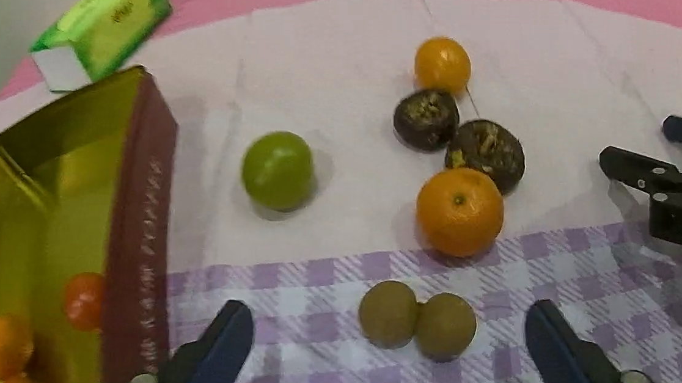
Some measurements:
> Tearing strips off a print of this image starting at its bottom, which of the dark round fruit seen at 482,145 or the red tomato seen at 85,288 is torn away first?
the red tomato
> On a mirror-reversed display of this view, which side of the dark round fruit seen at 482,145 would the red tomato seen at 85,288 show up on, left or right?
right
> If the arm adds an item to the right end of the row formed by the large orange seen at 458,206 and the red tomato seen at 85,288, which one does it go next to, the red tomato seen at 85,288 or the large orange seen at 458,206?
the large orange
